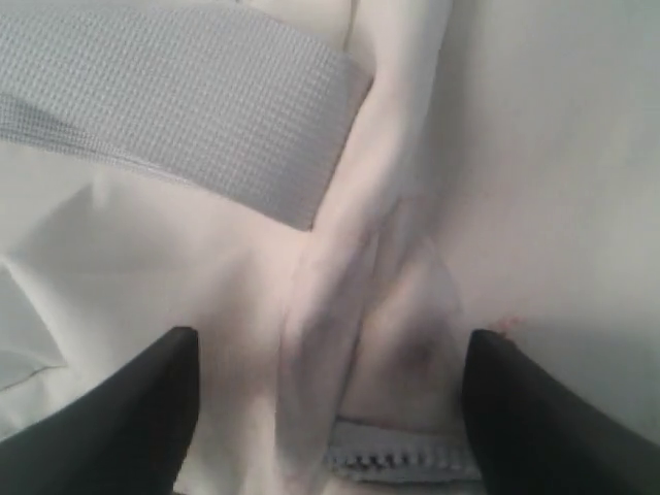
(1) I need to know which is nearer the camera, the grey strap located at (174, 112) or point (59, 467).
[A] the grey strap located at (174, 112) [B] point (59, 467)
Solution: B
